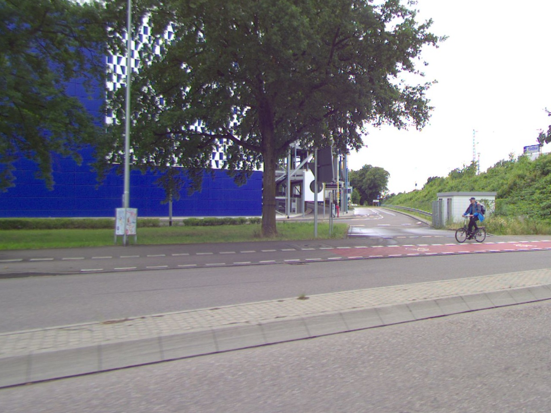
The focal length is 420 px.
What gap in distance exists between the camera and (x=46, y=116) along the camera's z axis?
64.8 feet

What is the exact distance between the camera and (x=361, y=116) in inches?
768

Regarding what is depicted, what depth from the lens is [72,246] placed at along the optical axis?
46.2 ft

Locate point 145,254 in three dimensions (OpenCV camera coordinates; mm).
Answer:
(-3637, 1308, 12507)

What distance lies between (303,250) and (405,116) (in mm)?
11872

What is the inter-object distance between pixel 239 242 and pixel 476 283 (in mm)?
9832

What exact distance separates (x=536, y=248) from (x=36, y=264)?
15.6 m

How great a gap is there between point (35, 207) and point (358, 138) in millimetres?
27329

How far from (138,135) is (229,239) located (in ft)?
18.4

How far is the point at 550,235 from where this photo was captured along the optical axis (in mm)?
19008

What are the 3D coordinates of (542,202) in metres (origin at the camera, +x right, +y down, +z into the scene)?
(17.74, -0.27, 26.41)

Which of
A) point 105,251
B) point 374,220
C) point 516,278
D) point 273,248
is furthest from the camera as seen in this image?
point 374,220

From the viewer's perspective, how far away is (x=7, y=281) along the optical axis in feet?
29.8

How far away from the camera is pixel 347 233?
62.4 ft

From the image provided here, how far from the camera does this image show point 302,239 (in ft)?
53.2

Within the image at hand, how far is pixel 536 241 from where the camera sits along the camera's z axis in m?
16.7

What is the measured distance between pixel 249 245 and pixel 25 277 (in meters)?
6.61

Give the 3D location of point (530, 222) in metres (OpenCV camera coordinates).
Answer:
(13.69, 0.82, 21.36)

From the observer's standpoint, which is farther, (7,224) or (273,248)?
(7,224)

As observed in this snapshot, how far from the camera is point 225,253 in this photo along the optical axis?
13.0 m

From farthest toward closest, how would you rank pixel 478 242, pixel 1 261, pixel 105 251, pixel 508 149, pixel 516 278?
pixel 508 149 → pixel 478 242 → pixel 105 251 → pixel 1 261 → pixel 516 278

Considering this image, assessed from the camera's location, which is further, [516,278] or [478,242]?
[478,242]

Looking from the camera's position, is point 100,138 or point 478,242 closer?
point 478,242
